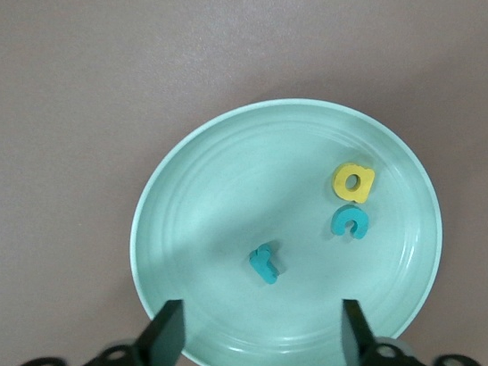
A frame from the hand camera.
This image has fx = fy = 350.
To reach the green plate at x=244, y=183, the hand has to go left.
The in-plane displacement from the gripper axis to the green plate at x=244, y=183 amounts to 1.6 cm left and 5.6 cm up.
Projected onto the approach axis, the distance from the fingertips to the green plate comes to 6.8 cm.
